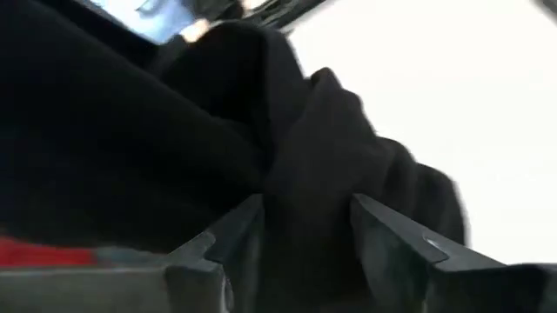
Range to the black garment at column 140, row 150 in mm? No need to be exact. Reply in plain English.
Estimated at 97 millimeters.
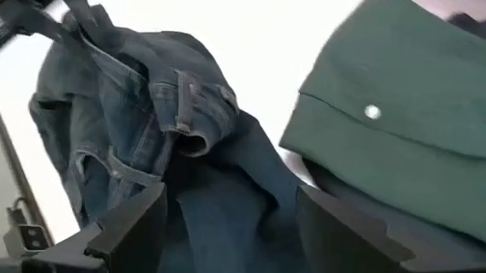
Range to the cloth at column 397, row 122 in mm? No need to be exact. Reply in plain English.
Estimated at 279 millimeters.
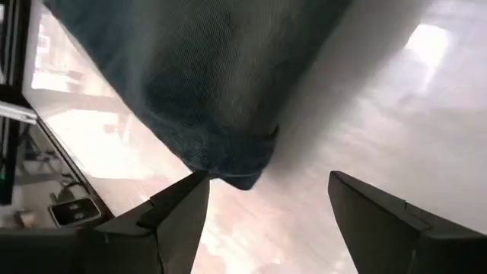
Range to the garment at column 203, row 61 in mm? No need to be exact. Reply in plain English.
Estimated at 131 millimeters.
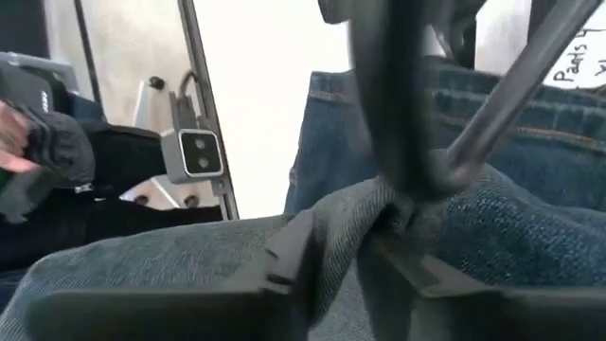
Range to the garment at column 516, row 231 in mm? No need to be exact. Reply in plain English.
Estimated at 102 millimeters.
